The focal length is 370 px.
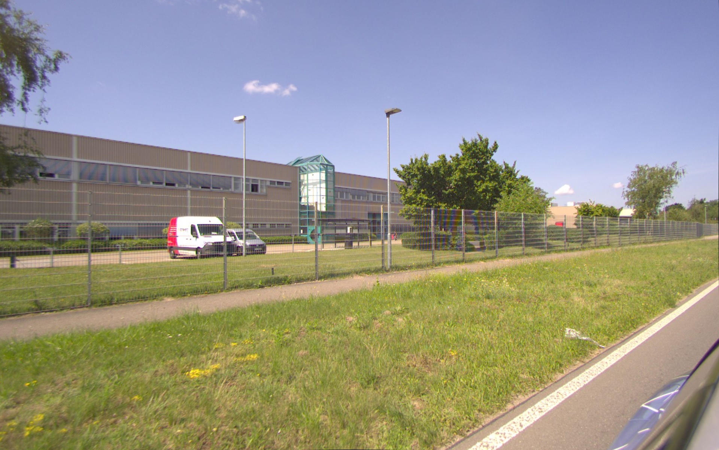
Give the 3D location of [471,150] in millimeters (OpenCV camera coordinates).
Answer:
(8482, -4866, 26958)

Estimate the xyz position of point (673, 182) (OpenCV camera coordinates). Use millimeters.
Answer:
(35191, -4059, 41108)

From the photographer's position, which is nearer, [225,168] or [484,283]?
[484,283]

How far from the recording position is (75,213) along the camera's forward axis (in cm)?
3324

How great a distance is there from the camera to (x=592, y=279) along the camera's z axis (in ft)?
31.7

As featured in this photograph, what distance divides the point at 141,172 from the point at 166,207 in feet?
13.3

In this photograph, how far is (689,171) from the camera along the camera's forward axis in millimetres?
41807

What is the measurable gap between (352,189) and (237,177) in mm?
19290

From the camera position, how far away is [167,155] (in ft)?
128

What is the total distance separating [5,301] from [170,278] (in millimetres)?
2880

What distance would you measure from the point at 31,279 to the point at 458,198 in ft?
82.1

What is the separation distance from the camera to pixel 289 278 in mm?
9483

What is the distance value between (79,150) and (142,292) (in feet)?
111

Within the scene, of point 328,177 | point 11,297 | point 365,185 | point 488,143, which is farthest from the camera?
point 365,185

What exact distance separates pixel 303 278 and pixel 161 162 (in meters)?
35.0

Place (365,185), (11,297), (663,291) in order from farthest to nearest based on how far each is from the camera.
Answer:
1. (365,185)
2. (663,291)
3. (11,297)

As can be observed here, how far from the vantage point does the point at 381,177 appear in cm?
6373

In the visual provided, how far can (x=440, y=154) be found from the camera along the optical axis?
2771cm

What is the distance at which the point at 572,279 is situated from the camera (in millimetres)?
10293

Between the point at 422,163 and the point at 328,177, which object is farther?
the point at 328,177

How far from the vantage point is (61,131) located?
32626 mm

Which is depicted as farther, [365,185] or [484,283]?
[365,185]

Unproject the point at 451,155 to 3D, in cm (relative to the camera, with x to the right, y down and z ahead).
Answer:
(819, -534, 3166)
